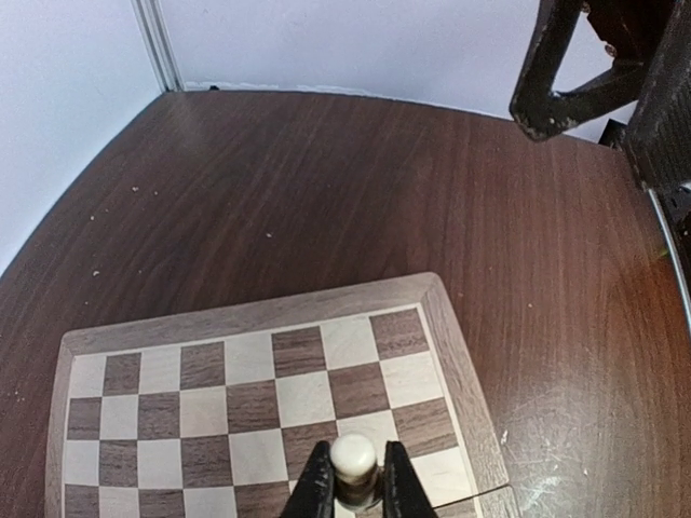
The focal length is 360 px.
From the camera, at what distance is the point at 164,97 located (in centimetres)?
47.9

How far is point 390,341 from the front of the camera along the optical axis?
21.2 centimetres

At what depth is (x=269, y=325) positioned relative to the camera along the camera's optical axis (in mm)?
221

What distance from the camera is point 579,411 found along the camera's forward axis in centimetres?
20.1

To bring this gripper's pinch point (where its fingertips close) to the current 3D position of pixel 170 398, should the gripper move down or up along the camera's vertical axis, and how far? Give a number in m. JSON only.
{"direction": "down", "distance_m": 0.025}

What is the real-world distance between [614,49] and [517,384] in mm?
200

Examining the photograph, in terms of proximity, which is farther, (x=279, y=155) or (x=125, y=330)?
(x=279, y=155)

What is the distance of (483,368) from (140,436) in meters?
0.221

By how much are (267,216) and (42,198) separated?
34.0 centimetres

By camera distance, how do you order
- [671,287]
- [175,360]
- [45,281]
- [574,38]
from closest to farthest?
1. [175,360]
2. [671,287]
3. [45,281]
4. [574,38]

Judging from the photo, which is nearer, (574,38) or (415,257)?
(415,257)

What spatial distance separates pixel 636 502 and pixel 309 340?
249mm

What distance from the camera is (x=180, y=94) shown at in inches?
18.79

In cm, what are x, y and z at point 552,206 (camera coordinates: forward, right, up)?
(31.0, 18.8, 6.1)

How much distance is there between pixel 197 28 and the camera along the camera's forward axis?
454mm

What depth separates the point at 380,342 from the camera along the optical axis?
213mm

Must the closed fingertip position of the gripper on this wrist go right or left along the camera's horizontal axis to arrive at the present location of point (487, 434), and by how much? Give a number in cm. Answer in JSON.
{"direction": "right", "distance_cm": 7.1}

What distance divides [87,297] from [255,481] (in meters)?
0.229

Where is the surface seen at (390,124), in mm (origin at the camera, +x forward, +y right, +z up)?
(390, 39, 165)

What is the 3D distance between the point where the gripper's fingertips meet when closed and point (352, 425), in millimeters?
96

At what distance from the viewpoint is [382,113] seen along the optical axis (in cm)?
40.4

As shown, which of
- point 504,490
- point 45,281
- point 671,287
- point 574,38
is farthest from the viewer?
point 574,38

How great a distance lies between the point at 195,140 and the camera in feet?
1.282

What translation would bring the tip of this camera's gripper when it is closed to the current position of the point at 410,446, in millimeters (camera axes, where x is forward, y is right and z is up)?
(83, 28, -40)

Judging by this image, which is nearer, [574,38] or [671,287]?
[671,287]

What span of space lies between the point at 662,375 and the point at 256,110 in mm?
513

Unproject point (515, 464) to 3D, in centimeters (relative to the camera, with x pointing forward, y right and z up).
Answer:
(18.6, 9.8, -11.9)
